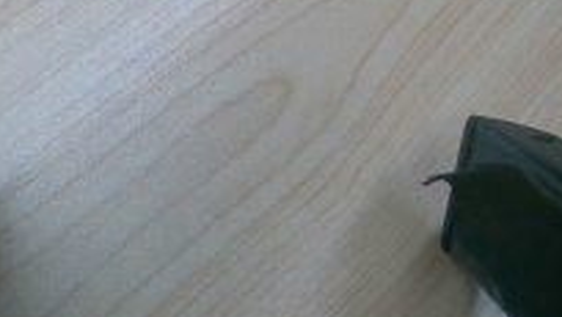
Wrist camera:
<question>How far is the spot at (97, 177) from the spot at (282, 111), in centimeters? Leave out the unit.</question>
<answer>3.6</answer>
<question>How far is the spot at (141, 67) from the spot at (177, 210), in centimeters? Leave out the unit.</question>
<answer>3.0</answer>
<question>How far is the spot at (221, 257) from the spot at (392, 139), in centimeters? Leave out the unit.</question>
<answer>3.9</answer>
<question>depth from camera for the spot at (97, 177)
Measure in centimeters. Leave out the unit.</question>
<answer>10.1</answer>
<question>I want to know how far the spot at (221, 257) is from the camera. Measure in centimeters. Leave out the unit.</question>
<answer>10.0</answer>
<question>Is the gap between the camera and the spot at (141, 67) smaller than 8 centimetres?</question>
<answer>No</answer>
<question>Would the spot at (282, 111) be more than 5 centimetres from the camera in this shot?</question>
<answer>Yes</answer>
